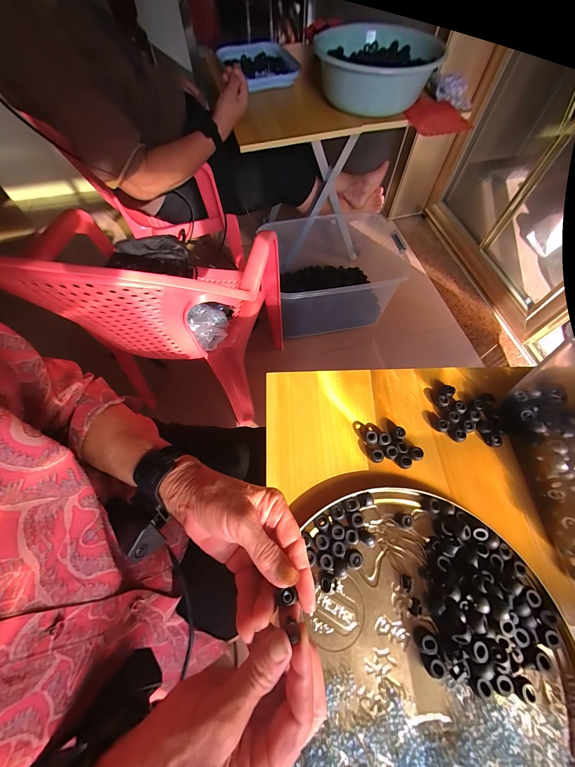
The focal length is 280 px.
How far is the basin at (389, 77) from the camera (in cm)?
64.1
